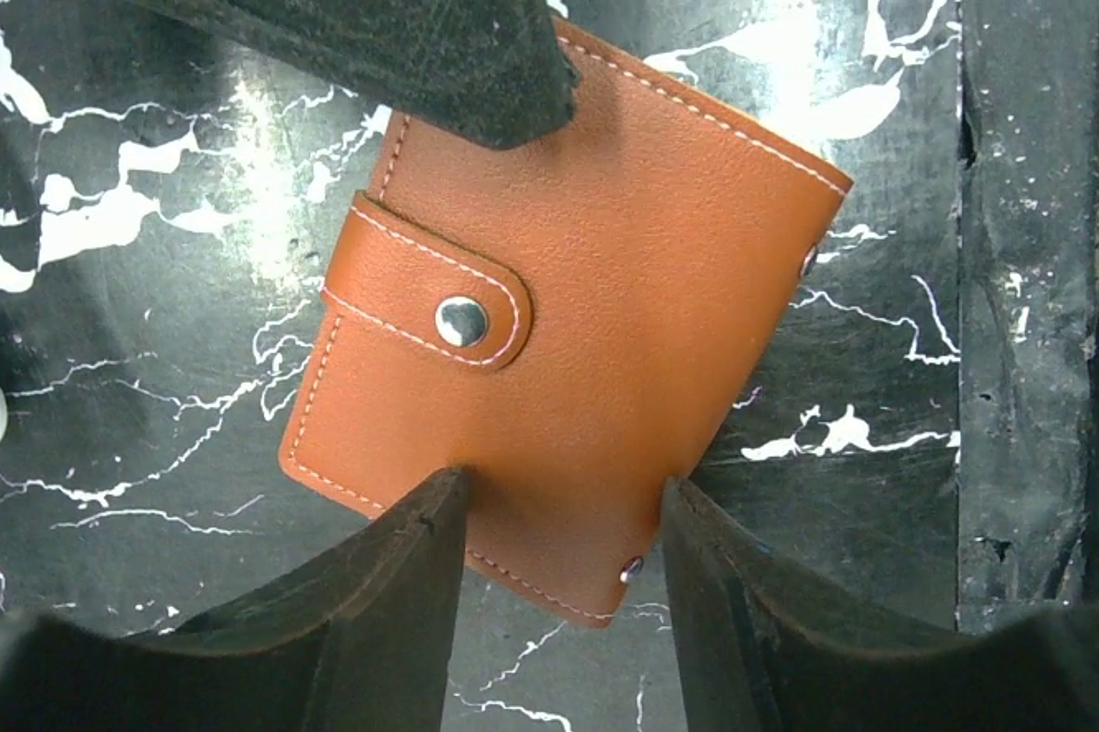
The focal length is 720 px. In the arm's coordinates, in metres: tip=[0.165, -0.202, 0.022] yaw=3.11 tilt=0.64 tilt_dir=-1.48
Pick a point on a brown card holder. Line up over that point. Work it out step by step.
Brown card holder: at (561, 276)
Where the gripper would land: (559, 487)
Gap right in the picture ≈ 0.002 m
Gap up in the picture ≈ 0.044 m
Picture right, in the arm's axes = (cos(yaw), sin(yaw)) = (cos(3.11), sin(3.11)) = (-1.000, 0.032)
Picture up, in the arm's axes = (-sin(yaw), cos(yaw)) = (-0.032, -1.000)
Move = gap right × picture right + gap up × picture up = 0.002 × (-1.000, 0.032) + 0.044 × (-0.032, -1.000) = (-0.003, -0.044) m
Target = tip + move = (0.165, -0.202) + (-0.003, -0.044) = (0.162, -0.246) m
Length of the move = √((-0.003)² + (-0.044)²) = 0.044 m
Lined up before moving (within 0.02 m)? 0.044 ≥ 0.02, so no
